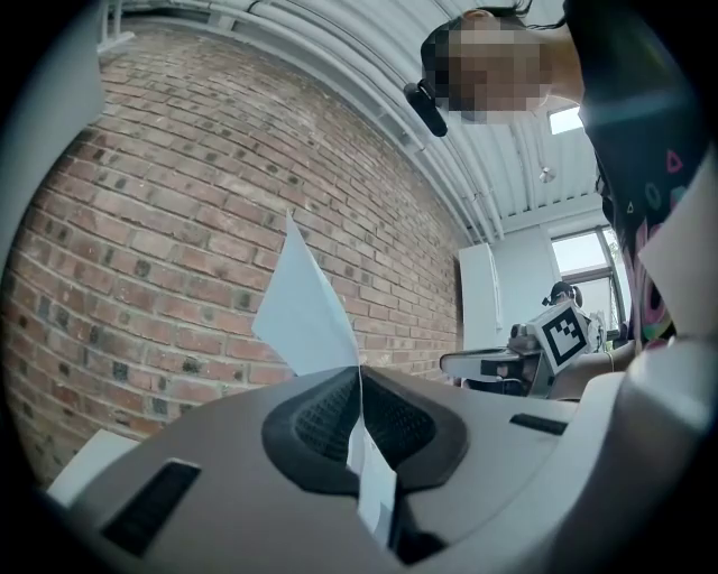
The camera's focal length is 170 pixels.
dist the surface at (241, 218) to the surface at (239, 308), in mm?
248
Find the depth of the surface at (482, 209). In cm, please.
176.0
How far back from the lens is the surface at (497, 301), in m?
1.164
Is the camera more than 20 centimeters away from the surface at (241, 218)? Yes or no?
yes
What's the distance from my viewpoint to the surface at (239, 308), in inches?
14.6
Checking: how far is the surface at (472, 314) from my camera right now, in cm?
120.5
